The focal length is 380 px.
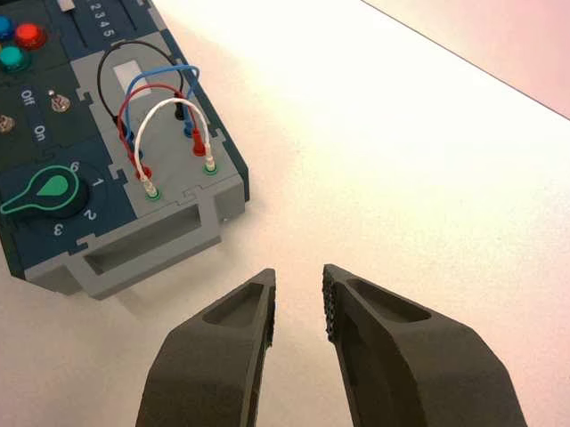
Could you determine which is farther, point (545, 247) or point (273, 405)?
point (545, 247)

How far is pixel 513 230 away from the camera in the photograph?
0.440 metres

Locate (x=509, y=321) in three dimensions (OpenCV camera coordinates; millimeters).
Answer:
(237, 114, 401)

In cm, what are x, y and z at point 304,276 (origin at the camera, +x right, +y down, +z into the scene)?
(2.0, 6.7, 40.7)

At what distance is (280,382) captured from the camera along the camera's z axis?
36.6cm

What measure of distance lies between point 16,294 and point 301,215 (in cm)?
30.9

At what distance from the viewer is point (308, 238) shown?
0.422 meters

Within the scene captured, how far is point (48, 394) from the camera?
1.147 ft

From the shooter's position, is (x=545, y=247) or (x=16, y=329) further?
(x=545, y=247)

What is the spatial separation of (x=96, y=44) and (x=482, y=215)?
0.472 meters

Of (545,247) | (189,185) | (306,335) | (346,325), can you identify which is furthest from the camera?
(545,247)

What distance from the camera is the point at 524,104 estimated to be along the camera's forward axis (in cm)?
51.0

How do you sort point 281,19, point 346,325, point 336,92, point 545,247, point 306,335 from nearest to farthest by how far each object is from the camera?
point 346,325
point 306,335
point 545,247
point 336,92
point 281,19

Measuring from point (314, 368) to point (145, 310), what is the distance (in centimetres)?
18.0

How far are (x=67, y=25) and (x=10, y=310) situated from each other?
309mm

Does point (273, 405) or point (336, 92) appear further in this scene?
point (336, 92)

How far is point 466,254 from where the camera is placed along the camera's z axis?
1.397 ft

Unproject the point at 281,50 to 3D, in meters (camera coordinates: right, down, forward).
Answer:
(-0.004, -0.227, 0.522)

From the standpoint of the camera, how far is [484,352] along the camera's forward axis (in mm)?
75

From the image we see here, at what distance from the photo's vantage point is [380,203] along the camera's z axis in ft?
1.457

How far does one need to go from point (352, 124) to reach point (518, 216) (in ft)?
0.740

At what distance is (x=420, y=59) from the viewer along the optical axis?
53.0 cm

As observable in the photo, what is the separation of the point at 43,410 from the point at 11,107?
292 millimetres
